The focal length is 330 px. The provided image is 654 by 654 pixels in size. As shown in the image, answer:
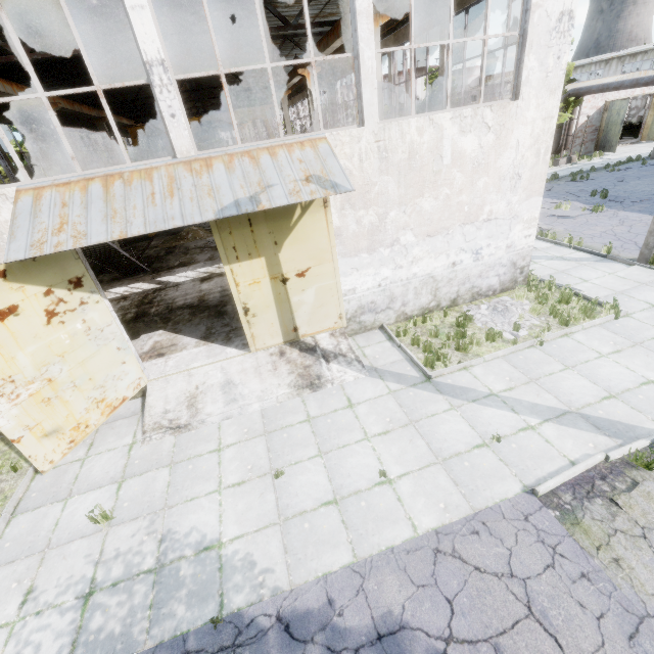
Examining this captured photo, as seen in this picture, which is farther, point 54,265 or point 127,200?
point 54,265

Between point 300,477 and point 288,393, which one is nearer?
point 300,477

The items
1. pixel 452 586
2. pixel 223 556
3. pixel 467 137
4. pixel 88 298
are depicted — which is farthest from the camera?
pixel 467 137

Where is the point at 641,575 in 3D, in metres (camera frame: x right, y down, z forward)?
(4.05, 3.21, 4.22)

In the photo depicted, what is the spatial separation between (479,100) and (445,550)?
958 cm

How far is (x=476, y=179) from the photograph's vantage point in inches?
344

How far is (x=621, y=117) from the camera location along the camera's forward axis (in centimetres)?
2720

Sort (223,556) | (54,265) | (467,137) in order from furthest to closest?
(467,137)
(54,265)
(223,556)

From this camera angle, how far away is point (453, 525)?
505cm

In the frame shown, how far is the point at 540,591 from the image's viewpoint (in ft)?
13.9

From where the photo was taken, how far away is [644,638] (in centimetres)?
375

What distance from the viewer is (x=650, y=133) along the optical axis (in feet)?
101

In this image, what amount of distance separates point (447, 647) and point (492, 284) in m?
9.32

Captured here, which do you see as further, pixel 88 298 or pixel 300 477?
pixel 88 298

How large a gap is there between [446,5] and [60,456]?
16.7 metres

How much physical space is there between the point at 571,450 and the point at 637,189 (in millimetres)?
20989

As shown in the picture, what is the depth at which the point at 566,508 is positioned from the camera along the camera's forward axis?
198 inches

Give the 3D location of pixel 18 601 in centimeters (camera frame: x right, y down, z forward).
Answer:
(-473, 421, 502)

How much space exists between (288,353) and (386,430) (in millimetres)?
3591

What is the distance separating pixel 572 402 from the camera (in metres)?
6.70

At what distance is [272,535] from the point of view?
5.30 metres

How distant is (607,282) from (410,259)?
6.76 meters

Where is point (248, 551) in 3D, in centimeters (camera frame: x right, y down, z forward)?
(-123, 354, 516)
